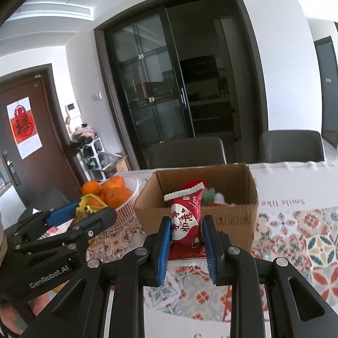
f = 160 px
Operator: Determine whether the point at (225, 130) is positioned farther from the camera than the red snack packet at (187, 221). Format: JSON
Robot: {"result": true}
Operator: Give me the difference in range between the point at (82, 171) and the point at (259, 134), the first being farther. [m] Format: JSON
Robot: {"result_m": 0.52}
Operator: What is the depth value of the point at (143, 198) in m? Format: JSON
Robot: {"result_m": 0.34}
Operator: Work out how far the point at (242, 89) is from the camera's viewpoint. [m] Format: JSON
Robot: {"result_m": 1.31}
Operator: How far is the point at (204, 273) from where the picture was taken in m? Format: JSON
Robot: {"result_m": 0.28}
